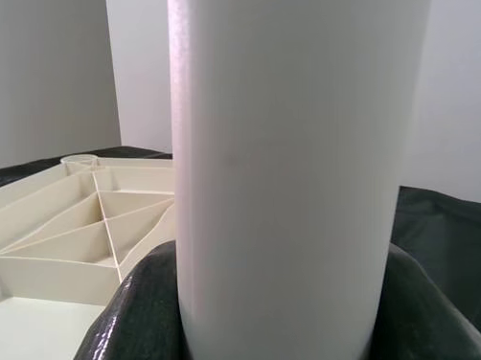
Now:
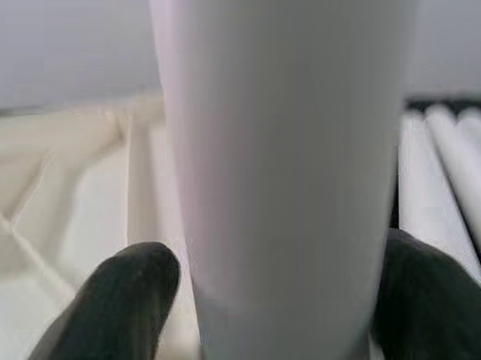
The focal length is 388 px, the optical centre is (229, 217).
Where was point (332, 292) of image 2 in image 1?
out of view
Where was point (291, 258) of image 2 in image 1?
[261, 312]
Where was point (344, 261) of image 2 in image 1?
[319, 332]
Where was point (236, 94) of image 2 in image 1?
[226, 136]
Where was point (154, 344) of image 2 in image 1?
on the gripper
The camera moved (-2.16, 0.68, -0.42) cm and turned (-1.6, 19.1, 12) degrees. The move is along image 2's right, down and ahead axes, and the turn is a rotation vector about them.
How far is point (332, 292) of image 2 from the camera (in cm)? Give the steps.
In image 1: out of view, so can't triangulate
Estimated depth ≈ 6.5 cm
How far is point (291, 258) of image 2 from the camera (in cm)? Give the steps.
In image 1: (261, 312)
Lens distortion: small
Without the rotation = (261, 312) rotated by (1.6, -19.1, -12) degrees = (149, 307)
Parallax in x = 149 − 291 = -142 px
Pixels from centre = 149 − 229 = -80 px
Depth = (focal length × move right − pixels from centre × move ahead) / parallax = (388 × (-2.16) − (-80) × (-0.42)) / (-142) = (-838.08 − 33.6) / (-142) = -871.68 / (-142) = 6.1 cm
